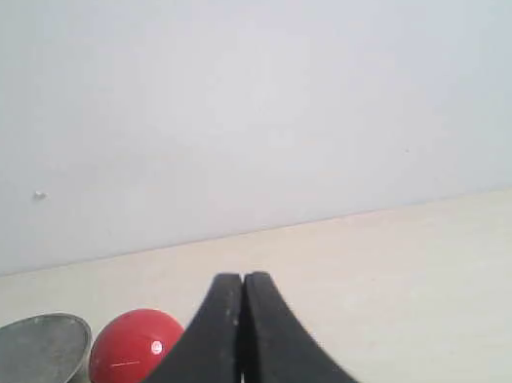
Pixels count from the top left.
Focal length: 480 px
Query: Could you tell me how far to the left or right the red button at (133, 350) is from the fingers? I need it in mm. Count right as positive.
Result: -87
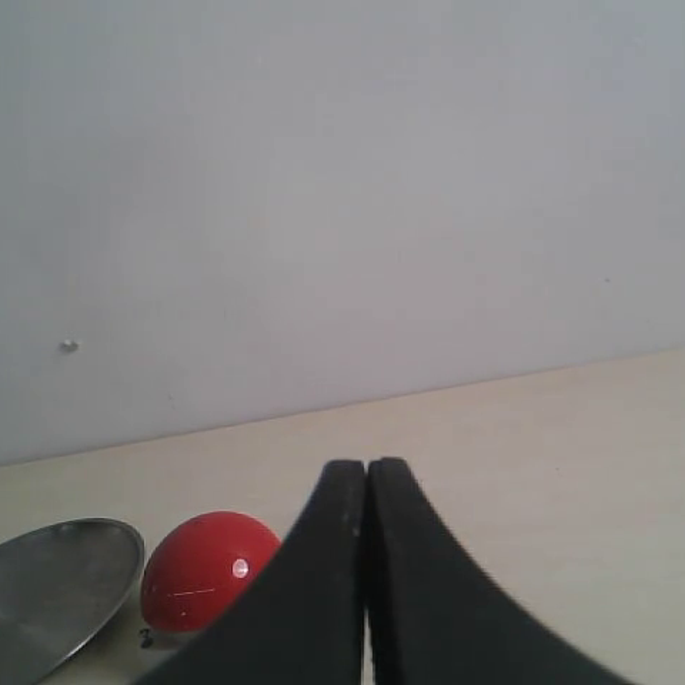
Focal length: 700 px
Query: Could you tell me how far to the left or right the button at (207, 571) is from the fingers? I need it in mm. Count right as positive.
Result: -86
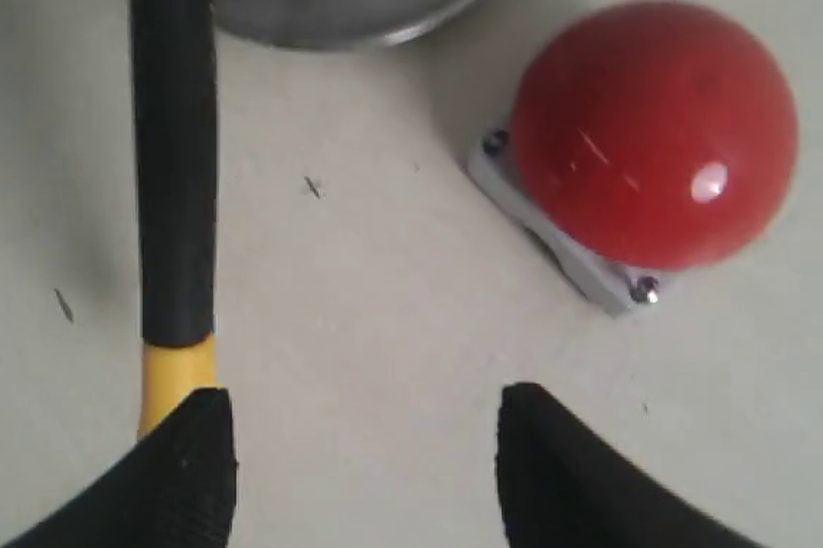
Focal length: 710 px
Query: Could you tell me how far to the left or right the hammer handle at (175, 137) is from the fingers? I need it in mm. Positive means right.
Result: -48
